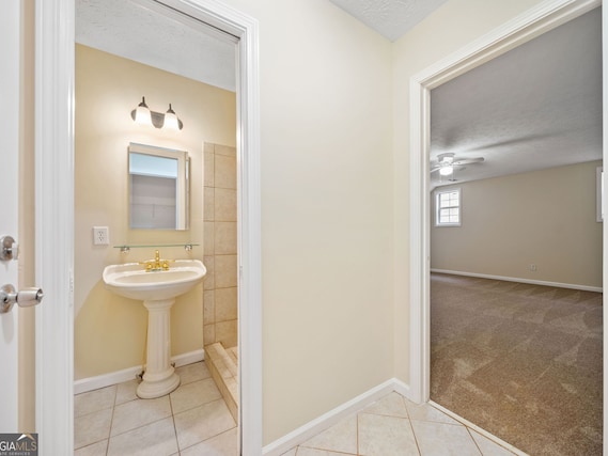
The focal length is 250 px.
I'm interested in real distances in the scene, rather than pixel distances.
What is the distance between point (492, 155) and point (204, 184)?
189 inches

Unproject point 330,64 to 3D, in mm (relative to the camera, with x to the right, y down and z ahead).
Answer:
(164, -990, 1529)

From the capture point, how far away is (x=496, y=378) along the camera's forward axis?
1903mm

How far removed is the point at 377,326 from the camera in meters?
1.74

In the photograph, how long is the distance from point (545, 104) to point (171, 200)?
386 cm

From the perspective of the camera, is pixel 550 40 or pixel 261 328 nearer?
pixel 261 328

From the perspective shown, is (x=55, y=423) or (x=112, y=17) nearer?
(x=55, y=423)

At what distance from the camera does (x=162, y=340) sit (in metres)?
1.88

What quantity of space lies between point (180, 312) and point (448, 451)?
207 cm

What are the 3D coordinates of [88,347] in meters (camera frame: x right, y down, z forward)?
(-1.55, 0.86, 1.87)

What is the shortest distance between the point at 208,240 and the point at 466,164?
4.90m

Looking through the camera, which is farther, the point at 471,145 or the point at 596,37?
the point at 471,145

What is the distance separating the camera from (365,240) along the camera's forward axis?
1.68 m

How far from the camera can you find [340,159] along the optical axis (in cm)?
156

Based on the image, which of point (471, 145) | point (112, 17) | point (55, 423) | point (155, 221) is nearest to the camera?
point (55, 423)

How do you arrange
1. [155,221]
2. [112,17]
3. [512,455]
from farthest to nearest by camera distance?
[155,221]
[112,17]
[512,455]

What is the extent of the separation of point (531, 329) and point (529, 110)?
253cm

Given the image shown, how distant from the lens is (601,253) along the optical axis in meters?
4.74

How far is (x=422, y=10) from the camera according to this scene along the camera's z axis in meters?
1.54

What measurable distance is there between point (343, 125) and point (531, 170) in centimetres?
610

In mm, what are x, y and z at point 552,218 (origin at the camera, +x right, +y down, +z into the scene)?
(5240, -205, 5161)

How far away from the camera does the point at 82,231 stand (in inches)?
73.3

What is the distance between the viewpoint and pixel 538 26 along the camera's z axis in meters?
1.18
